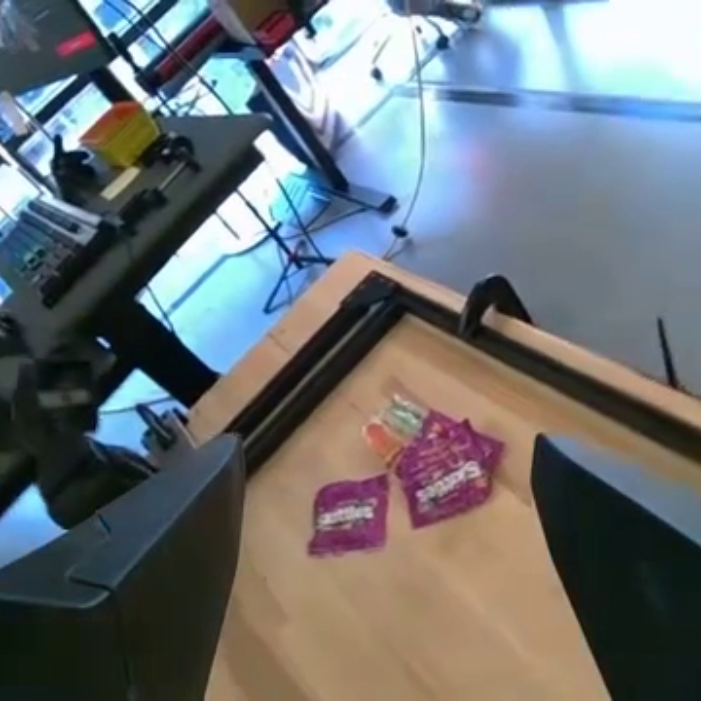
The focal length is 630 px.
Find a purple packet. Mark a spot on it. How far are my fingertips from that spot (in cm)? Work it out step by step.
Where the fingertips would meet: pixel (402, 458), depth: about 10.9 cm
Purple packet: pixel (353, 503), depth: about 59.5 cm
Forward = object depth - fingertip depth = 59.5 - 10.9 = 48.6 cm
Right of the fingertips: about 0.1 cm
Down from the fingertips: about 12.5 cm
Straight-line distance = sqrt(forward^2 + right^2 + down^2) = sqrt(48.6^2 + 0.1^2 + 12.5^2) = 50.2 cm
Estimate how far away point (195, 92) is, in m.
2.66
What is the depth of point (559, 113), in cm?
238.0
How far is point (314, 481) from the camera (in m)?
0.64
